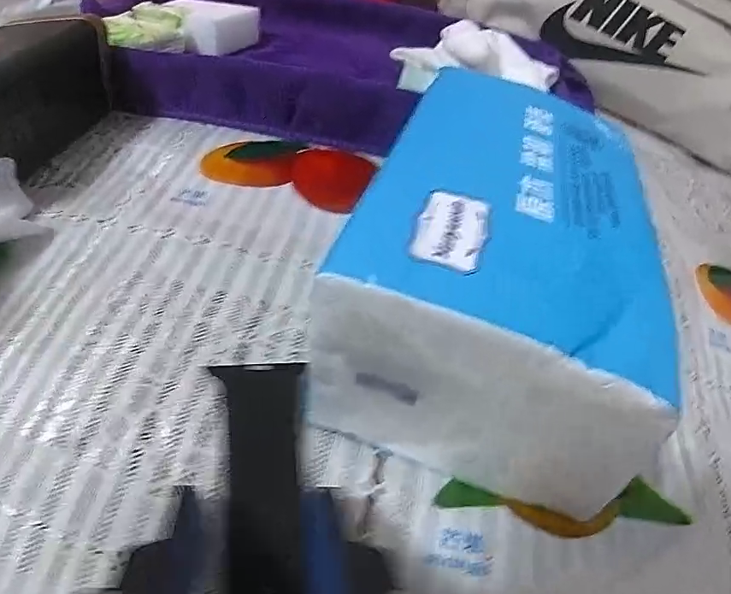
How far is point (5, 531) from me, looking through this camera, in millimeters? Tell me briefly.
I'd say 100 millimeters.

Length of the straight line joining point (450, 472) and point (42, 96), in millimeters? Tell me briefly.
My estimate is 235 millimeters.

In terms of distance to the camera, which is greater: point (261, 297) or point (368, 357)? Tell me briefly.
point (261, 297)

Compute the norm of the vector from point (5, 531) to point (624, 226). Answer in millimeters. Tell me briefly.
The distance is about 185 millimeters.

